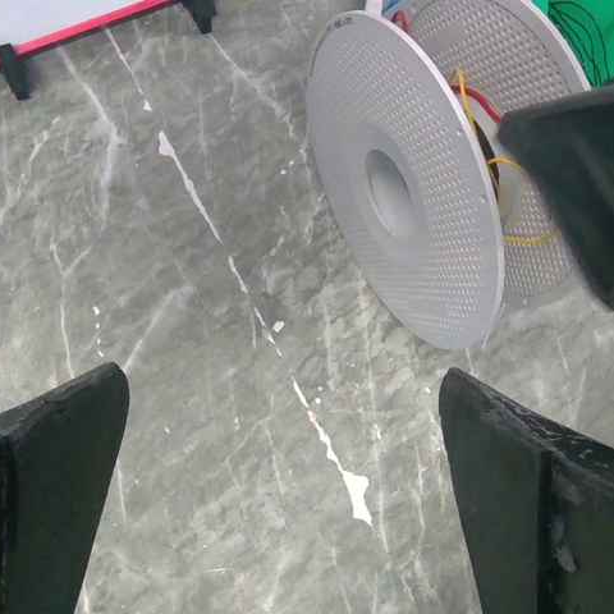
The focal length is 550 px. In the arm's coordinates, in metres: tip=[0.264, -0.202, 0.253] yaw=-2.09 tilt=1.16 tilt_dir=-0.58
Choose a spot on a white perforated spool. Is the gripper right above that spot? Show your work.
White perforated spool: at (398, 154)
Where the gripper would land: (248, 427)
Error right in the picture ≈ 0.069 m
Error up in the picture ≈ 0.133 m
Picture right, in the arm's axes = (cos(yaw), sin(yaw)) = (cos(-2.09), sin(-2.09)) = (-0.496, -0.868)
Picture up, in the arm's axes = (-sin(yaw), cos(yaw)) = (0.868, -0.496)
Move = error right × picture right + error up × picture up = 0.069 × (-0.496, -0.868) + 0.133 × (0.868, -0.496) = (0.081, -0.126) m
Goal = tip + move = (0.264, -0.202) + (0.081, -0.126) = (0.345, -0.328) m
Length of the move = √(0.081² + (-0.126)²) = 0.150 m
Lined up (within 0.02 m)? 0.150 ≥ 0.02, so no
